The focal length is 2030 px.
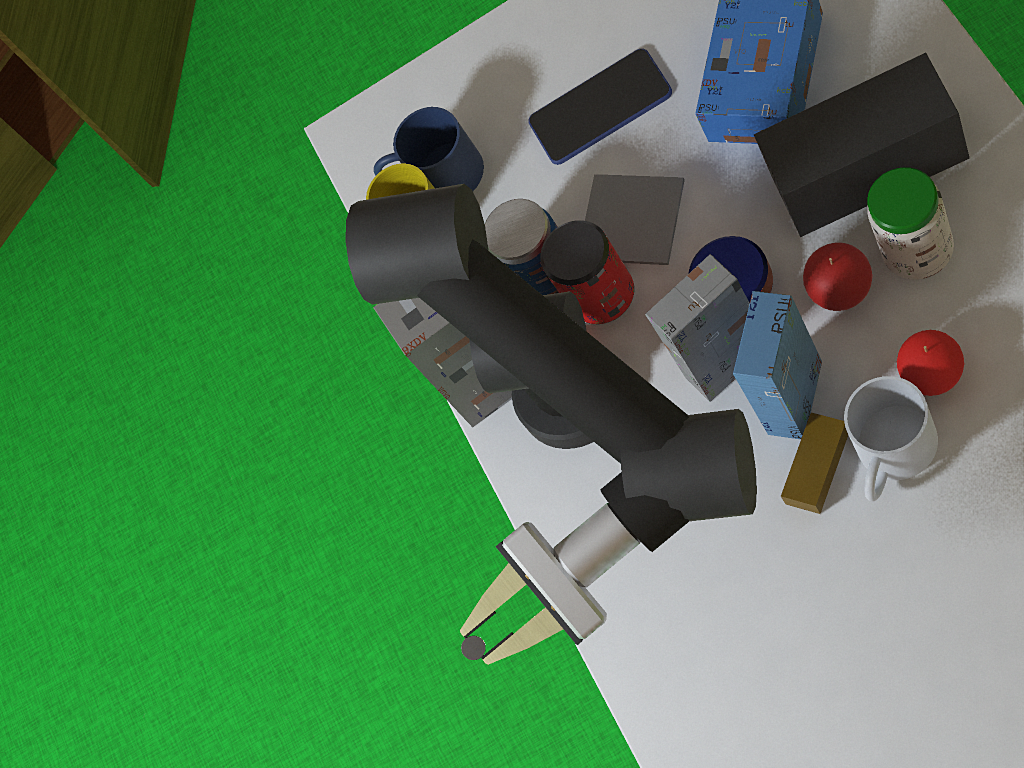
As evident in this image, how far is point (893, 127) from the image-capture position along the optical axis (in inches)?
80.54

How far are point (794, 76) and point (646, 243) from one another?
0.24 metres

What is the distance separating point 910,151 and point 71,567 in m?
1.69

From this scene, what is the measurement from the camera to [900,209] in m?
1.99

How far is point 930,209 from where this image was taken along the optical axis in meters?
1.98

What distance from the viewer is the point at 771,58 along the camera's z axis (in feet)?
7.09

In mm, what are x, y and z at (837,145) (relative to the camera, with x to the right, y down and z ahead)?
(330, -242, 2058)

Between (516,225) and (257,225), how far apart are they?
1293 mm

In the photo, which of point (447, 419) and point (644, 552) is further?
point (447, 419)

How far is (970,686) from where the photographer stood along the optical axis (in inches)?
75.25

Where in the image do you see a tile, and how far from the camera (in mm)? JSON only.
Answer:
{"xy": [637, 215], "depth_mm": 2208}

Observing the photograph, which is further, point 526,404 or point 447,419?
point 447,419

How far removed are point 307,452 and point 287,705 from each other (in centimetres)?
40.1

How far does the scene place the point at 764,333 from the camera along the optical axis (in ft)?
6.33

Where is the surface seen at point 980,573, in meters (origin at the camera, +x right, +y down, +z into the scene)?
(0.450, 0.182, 1.949)

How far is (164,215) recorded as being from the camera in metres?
3.43

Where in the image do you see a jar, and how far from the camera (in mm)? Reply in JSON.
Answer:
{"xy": [910, 223], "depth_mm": 1977}

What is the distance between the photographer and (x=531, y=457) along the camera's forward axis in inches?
84.47

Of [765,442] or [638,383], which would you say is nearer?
[638,383]
